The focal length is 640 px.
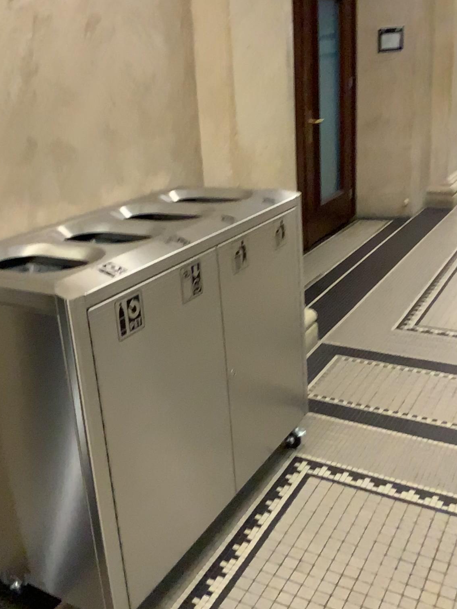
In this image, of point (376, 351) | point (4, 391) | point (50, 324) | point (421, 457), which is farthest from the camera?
point (376, 351)

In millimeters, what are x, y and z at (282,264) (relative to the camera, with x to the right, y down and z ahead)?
(187, -139, 2219)

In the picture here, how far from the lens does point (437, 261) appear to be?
4663 mm

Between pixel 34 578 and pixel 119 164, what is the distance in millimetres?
1374

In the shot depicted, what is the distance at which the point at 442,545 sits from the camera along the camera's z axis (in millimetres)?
2005

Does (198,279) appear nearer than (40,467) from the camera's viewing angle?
No

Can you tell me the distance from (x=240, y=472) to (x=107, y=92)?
54.3 inches

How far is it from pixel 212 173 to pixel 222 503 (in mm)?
1327

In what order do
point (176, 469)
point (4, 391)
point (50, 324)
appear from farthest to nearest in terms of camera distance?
point (176, 469) → point (4, 391) → point (50, 324)

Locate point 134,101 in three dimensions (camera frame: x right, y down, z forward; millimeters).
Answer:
(-346, -749, 2339)

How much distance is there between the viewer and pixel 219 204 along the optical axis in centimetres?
230

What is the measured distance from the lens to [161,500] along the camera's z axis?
5.77 ft

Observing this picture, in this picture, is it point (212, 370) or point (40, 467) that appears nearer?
point (40, 467)

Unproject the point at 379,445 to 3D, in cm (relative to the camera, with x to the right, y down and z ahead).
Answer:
(58, 54, 252)

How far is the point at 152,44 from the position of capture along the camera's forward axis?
94.0 inches

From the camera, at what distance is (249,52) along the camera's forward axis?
2.70 metres

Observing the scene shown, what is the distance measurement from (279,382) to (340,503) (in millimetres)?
453

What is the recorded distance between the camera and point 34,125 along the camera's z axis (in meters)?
1.94

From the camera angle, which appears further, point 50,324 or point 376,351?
point 376,351

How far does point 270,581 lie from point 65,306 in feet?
3.54

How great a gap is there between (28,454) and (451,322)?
2.65 meters

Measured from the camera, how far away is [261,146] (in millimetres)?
2892

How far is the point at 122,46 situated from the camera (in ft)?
7.36
